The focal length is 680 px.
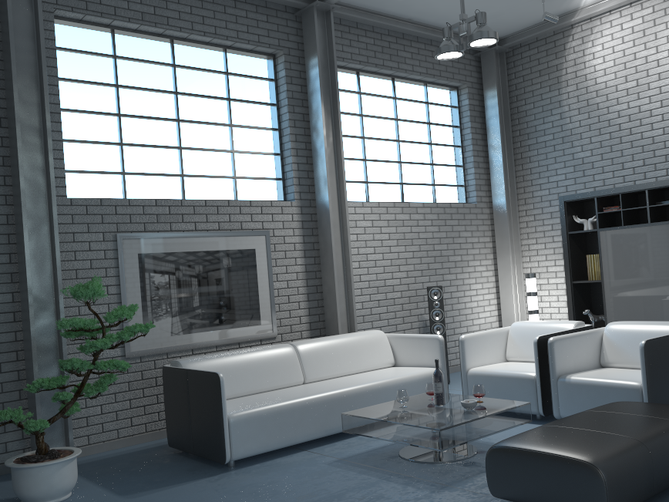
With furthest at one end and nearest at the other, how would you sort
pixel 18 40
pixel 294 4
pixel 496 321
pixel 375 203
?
pixel 496 321 → pixel 375 203 → pixel 294 4 → pixel 18 40

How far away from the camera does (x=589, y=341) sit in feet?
17.4

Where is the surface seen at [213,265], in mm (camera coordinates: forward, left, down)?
(6085, 1074, 131)

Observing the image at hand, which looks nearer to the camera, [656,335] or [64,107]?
[656,335]

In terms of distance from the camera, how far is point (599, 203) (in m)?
7.23

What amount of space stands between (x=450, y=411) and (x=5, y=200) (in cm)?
354

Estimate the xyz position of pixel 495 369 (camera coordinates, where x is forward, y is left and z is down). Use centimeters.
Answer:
(552, -131, 96)

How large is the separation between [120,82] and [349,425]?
3493 millimetres

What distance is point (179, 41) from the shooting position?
625cm

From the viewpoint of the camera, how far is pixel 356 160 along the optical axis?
24.8ft

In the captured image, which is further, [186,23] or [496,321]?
[496,321]

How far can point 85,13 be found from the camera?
5546 mm

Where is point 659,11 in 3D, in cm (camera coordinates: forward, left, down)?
(722, -340, -250)

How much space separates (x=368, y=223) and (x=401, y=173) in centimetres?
97

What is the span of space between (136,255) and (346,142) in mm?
2837

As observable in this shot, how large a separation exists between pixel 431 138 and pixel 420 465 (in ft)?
16.1

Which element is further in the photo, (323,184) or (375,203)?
(375,203)

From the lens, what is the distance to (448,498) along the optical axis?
143 inches

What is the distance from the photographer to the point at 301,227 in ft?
22.2

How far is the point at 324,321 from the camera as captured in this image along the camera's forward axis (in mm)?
6841

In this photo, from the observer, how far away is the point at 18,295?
16.5 ft

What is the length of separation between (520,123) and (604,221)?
190 cm

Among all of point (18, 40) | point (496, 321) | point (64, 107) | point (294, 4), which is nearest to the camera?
point (18, 40)
